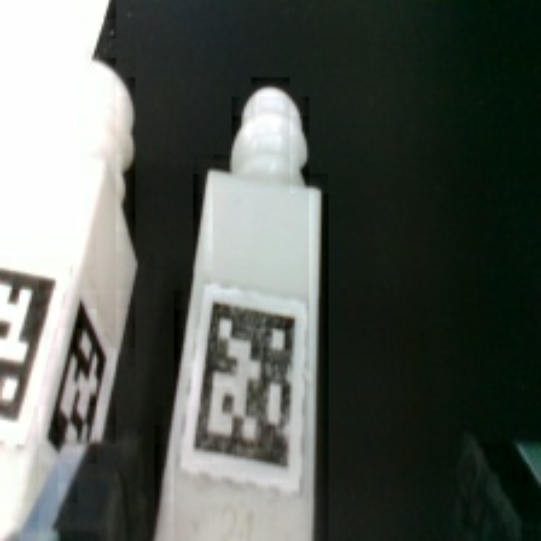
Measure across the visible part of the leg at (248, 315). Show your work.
Actual span ≈ 2.8 cm
Opposite edges: (192, 314), (315, 317)
Span in the image = √((315 − 192)² + (317 − 314)²) = 123 px
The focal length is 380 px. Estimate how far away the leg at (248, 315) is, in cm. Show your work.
Distance from the camera = focal length × actual span / span in the image = 380 × 2.8 / 123 = 8.7 cm
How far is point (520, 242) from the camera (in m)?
0.135
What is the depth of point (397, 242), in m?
0.133
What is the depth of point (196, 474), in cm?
7.5
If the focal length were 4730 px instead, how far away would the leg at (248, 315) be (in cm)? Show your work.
Distance from the camera = focal length × actual span / span in the image = 4730 × 2.8 / 123 = 107.7 cm
